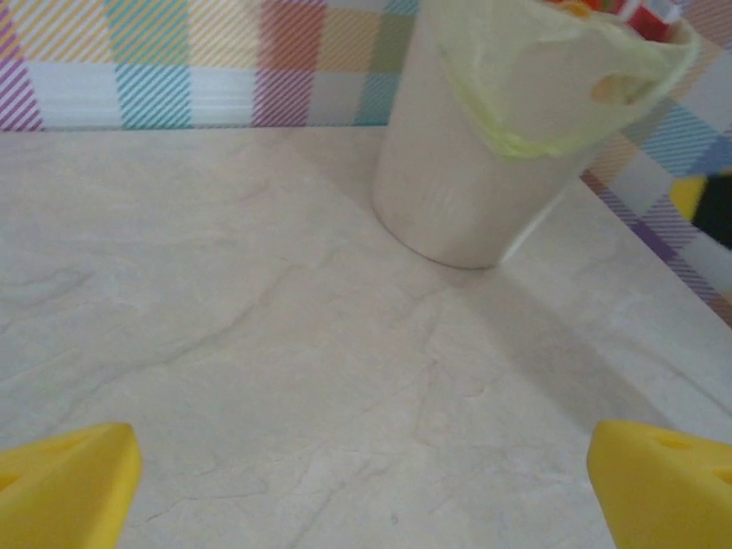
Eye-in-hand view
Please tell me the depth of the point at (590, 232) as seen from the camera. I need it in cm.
about 70.5 cm
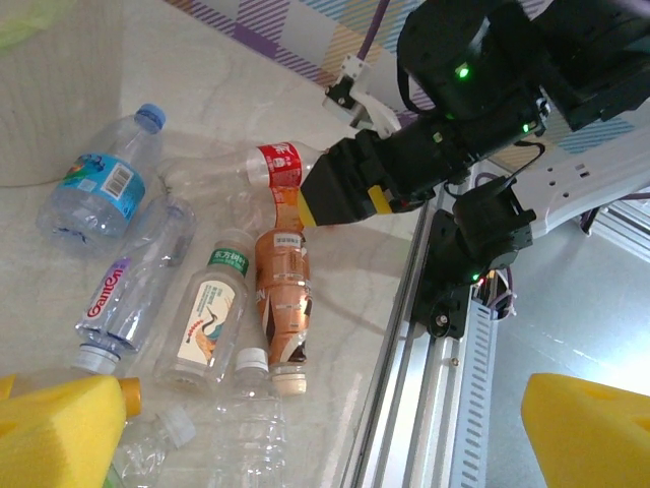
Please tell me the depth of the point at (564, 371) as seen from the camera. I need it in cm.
about 52.4 cm
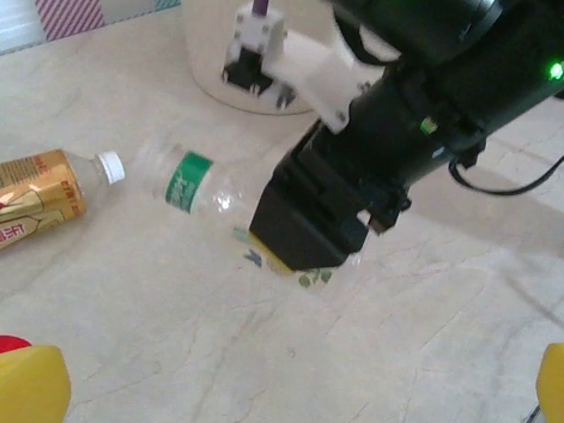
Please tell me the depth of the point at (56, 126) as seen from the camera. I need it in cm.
about 53.7 cm
